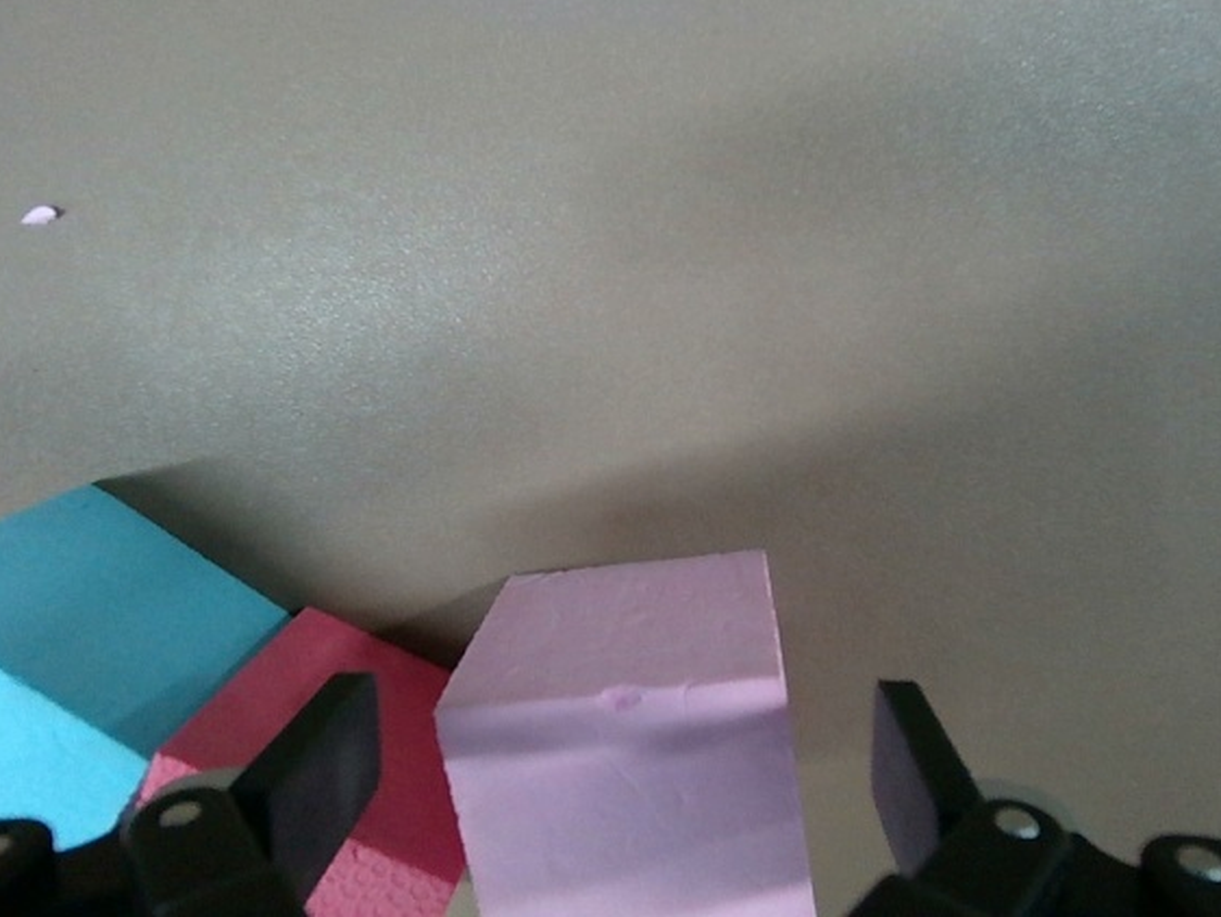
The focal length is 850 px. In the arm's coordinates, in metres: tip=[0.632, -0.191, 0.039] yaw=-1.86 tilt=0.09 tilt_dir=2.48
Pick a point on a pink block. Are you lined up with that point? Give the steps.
Pink block: pixel (613, 711)
Where the gripper would land: (627, 723)
Error right in the image: about 0.000 m
Error up in the image: about 0.011 m
Image right, in the arm's axes = (cos(yaw), sin(yaw)) = (cos(-1.86), sin(-1.86)) = (-0.285, -0.958)
Image up, in the arm's axes = (-sin(yaw), cos(yaw)) = (0.958, -0.285)
Move = error right * image right + error up * image up = 0.000 * (-0.285, -0.958) + 0.011 * (0.958, -0.285) = (0.011, -0.003) m
Goal = tip + move = (0.632, -0.191) + (0.011, -0.003) = (0.643, -0.194) m
Length of the move = sqrt(0.011^2 + (-0.003)^2) = 0.011 m
Lined up (within 0.02 m)? 0.011 < 0.02, so yes
